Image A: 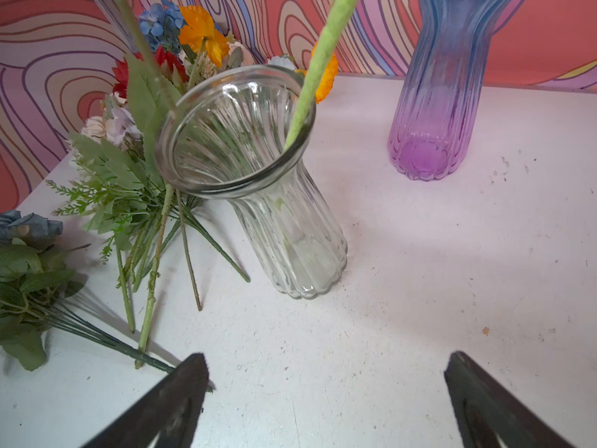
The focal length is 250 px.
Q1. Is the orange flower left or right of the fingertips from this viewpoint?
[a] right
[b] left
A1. [b] left

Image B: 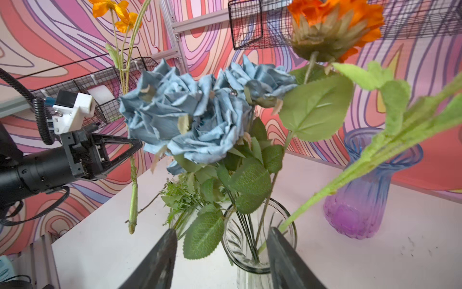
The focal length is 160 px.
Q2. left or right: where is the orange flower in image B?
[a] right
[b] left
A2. [a] right

